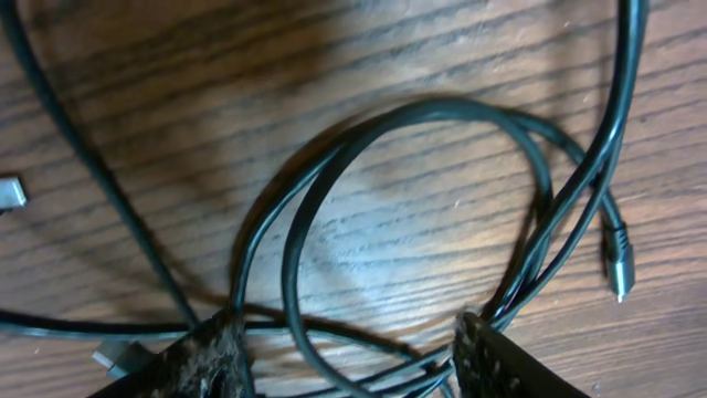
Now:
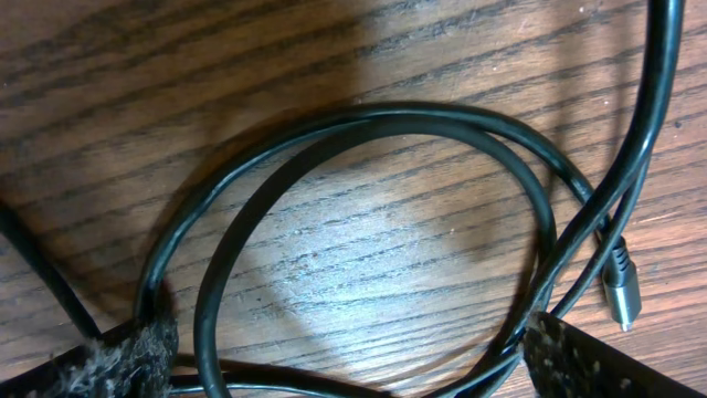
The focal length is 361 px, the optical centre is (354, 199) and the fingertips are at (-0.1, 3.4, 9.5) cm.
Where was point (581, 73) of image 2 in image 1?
[565, 75]
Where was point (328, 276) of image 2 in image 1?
[352, 239]
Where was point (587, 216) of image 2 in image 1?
[567, 193]
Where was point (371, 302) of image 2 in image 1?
[386, 264]
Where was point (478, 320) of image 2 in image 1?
[476, 283]
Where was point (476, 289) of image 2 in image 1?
[475, 255]
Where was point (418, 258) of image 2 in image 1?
[427, 226]
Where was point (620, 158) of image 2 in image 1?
[592, 148]
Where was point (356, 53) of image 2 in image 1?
[386, 55]
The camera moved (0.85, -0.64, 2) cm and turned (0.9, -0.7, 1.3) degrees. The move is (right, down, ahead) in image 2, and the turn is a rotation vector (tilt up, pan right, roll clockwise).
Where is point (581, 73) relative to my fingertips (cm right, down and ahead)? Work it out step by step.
Match in image 1: (565, 75)
Lens distortion: small
Corrected for the turn = (565, 75) rotated by (-0.9, 0.7, -1.3) degrees = (567, 76)
Shift in x = 567 - 581 = -14 px
Pixels from centre = 567 - 354 = 213 px
Depth = (focal length × move right - pixels from centre × move ahead) / shift = (361 × 0.85 - 213 × 2) / (-14) = (306.85 - 426) / (-14) = -119.15 / (-14) = 8.5 cm
Right of the camera = (x - centre x) × depth / focal length = (581 - 354) × 8.5 / 361 = 5.3 cm
Down from the camera = (y - centre y) × depth / focal length = (73 - 199) × 8.5 / 361 = -3.0 cm
Offset = (right, down, depth) - fingertips = (5.3, -3.0, 8.5) - (-0.1, 3.4, 9.5) = (5.4, -6.4, -1.0) cm
Between the fingers? no
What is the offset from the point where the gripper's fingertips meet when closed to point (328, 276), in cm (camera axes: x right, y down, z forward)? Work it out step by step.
Match in image 1: (352, 239)
Lens distortion: small
Corrected for the turn = (352, 239) rotated by (-0.9, 0.7, -1.3) degrees = (357, 245)
Shift in y = 245 - 276 = -31 px
Pixels from centre = 245 - 199 = 46 px
Depth = (focal length × move down - pixels from centre × move ahead) / shift = (361 × (-0.64) - 46 × 2) / (-31) = (-231.04 - 92) / (-31) = -323.04 / (-31) = 10.4 cm
Right of the camera = (x - centre x) × depth / focal length = (328 - 354) × 10.4 / 361 = -0.7 cm
Down from the camera = (y - centre y) × depth / focal length = (276 - 199) × 10.4 / 361 = 2.2 cm
Offset = (right, down, depth) - fingertips = (-0.7, 2.2, 10.4) - (-0.1, 3.4, 9.5) = (-0.6, -1.2, 0.9) cm
Between the fingers? maybe
